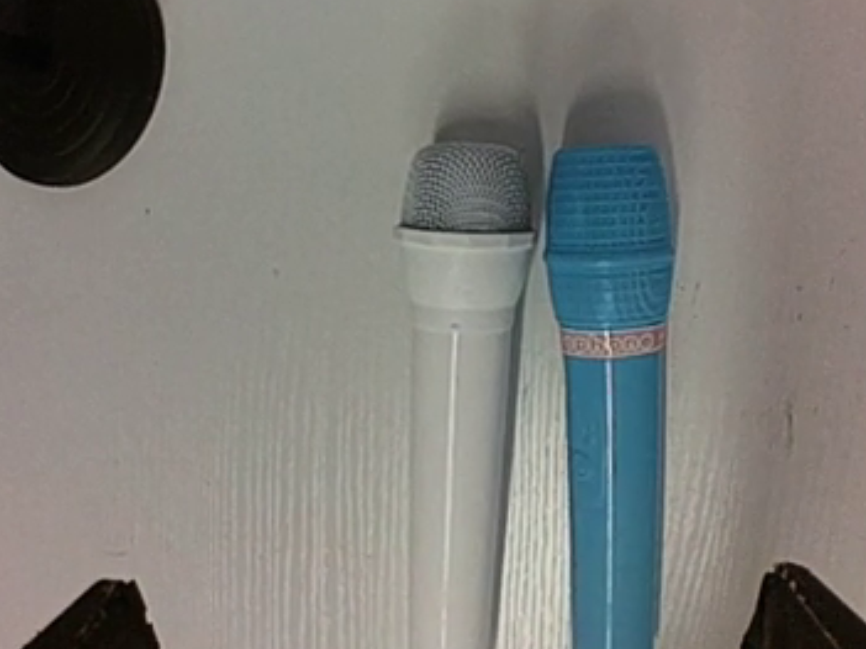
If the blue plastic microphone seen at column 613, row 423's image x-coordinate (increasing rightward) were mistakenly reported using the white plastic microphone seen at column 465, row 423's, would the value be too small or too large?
too small
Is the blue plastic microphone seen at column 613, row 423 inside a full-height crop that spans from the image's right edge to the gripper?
yes
